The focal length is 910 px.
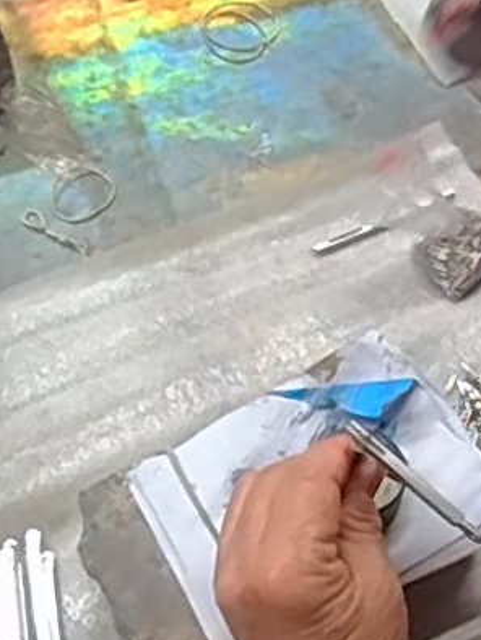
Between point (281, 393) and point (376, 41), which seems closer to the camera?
point (281, 393)

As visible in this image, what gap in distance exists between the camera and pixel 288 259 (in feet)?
1.65

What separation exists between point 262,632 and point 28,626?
0.434 ft

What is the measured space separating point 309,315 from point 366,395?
0.09 meters

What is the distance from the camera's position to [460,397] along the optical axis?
17.89 inches

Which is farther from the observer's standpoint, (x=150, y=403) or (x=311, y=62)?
(x=311, y=62)

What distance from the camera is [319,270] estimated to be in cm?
49.9

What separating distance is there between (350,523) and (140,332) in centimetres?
17.7

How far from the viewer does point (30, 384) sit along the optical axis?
44.7cm

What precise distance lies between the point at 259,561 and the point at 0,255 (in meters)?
0.28

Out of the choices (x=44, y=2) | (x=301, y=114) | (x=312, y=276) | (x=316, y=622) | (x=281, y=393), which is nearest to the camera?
(x=316, y=622)

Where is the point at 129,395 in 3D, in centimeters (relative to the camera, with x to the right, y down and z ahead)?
(-5.5, 3.7, 44.6)

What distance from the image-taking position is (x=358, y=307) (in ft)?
1.58

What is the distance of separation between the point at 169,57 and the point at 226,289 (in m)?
0.20

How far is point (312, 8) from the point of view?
0.63 meters

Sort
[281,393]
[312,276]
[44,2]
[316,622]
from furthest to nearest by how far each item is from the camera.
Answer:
[44,2] → [312,276] → [281,393] → [316,622]

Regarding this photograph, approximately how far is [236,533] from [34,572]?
0.399 ft

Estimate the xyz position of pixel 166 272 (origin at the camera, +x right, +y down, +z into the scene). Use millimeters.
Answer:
(-40, -26, 492)

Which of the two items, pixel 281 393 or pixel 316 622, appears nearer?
pixel 316 622

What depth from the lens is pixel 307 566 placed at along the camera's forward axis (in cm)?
29.9

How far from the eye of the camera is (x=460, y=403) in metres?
0.45

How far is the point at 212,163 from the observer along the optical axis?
55.1cm

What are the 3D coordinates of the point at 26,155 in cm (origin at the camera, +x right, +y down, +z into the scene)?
(-13.0, -10.0, 54.5)
